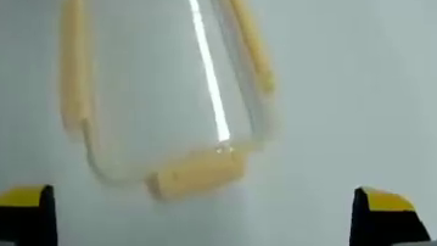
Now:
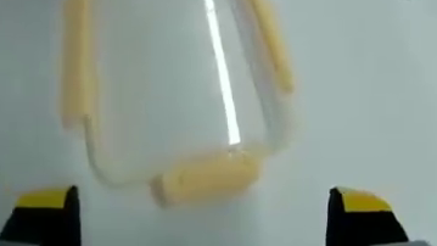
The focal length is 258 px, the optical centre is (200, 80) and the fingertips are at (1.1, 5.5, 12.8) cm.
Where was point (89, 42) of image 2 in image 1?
[83, 50]
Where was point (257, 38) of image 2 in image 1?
[240, 43]
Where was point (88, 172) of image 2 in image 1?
[87, 172]
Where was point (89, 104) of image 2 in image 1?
[86, 108]
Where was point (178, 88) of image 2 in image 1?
[168, 92]
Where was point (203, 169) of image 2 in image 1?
[194, 166]
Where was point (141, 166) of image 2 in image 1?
[137, 165]
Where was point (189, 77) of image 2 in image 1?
[178, 81]
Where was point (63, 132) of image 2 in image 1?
[63, 135]
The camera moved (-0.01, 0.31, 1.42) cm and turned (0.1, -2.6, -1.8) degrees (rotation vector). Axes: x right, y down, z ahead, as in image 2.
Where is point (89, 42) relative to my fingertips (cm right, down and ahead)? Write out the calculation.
In image 1: (83, 50)
Lens distortion: too large to triangulate
Depth by eye: about 17.2 cm
Right of the camera: about -8.0 cm
Down from the camera: about -2.8 cm
Offset = (right, down, depth) - fingertips = (-8.0, -2.8, 17.2) - (1.1, 5.5, 12.8) = (-9.1, -8.3, 4.4) cm
Would closing now pinch that exact spot? no
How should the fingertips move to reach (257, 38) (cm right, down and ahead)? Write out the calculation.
In image 1: (240, 43)
Lens distortion: small
Corrected for the turn = (240, 43) rotated by (-0.1, 2.6, 1.8) degrees = (253, 45)
Parallax in y = 45 - 38 = 7 px, too small to triangulate
Depth by eye: about 20.6 cm
Right of the camera = (x - centre x) * depth / focal length = (257 - 200) * 20.6 / 258 = 4.6 cm
Down from the camera = (y - centre y) * depth / focal length = (38 - 80) * 20.6 / 258 = -3.4 cm
Offset = (right, down, depth) - fingertips = (4.6, -3.4, 20.6) - (1.1, 5.5, 12.8) = (3.5, -8.9, 7.8) cm
Would closing now pinch that exact spot? no
